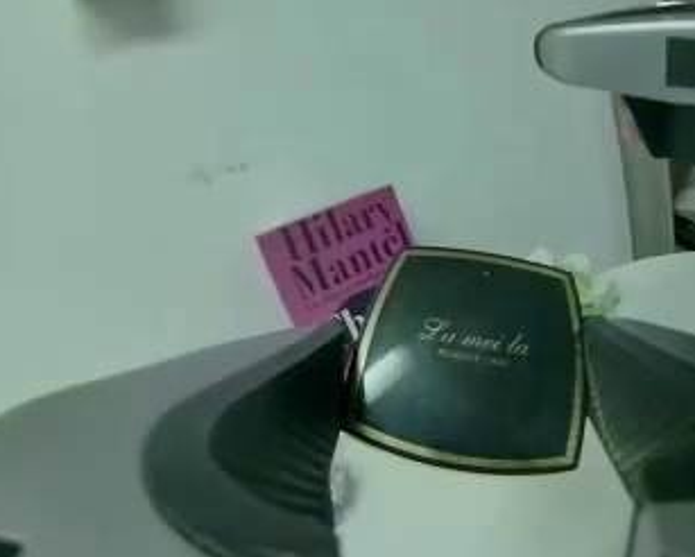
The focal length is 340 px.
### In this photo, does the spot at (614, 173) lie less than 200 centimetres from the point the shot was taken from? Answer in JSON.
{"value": true}

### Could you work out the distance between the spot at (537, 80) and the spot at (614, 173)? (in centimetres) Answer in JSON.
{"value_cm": 43}

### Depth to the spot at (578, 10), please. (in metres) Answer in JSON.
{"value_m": 0.50}

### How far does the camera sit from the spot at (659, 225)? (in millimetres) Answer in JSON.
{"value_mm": 675}

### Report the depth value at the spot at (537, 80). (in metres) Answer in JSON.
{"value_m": 0.50}

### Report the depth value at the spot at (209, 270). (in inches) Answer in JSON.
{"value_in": 15}

